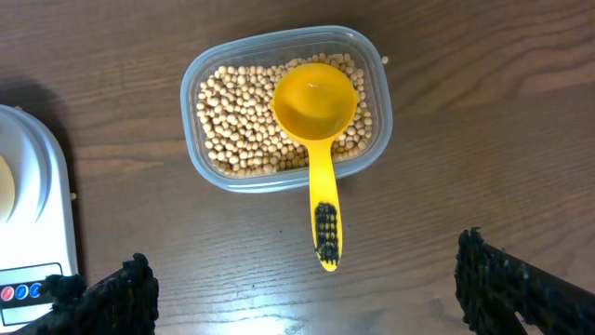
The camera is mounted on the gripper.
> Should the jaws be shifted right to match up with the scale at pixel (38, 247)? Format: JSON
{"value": false}
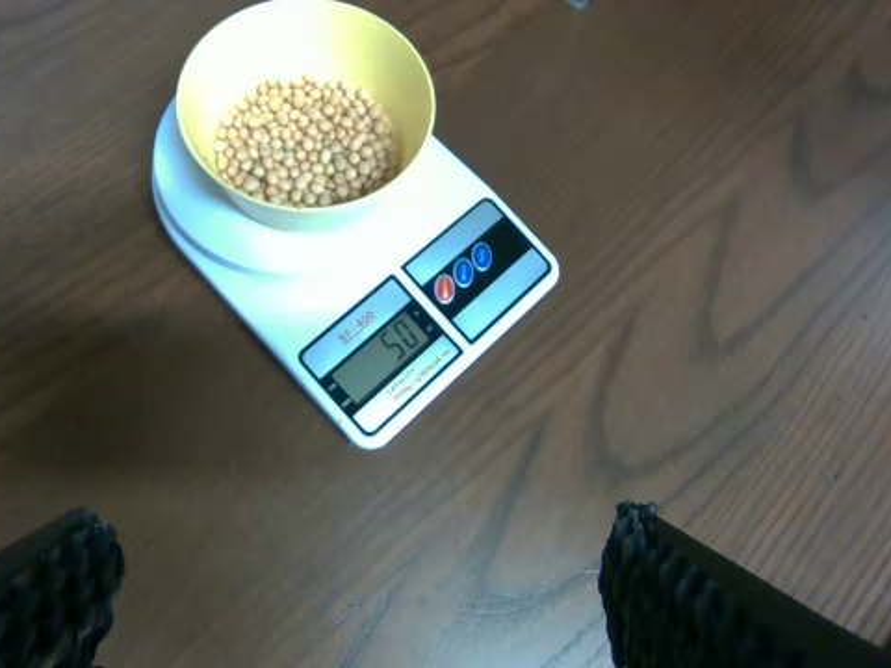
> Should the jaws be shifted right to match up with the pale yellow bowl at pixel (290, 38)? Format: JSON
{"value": false}
